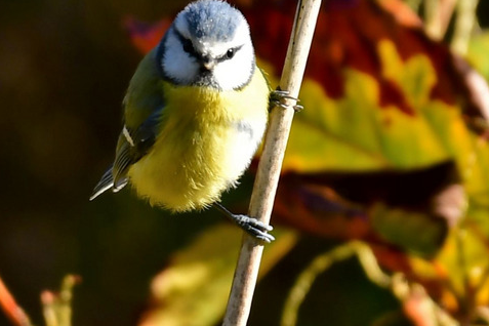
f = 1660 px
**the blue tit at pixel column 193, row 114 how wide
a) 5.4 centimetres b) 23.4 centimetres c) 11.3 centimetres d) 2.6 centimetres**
a

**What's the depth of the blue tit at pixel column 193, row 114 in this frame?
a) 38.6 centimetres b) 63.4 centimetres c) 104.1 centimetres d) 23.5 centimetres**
b

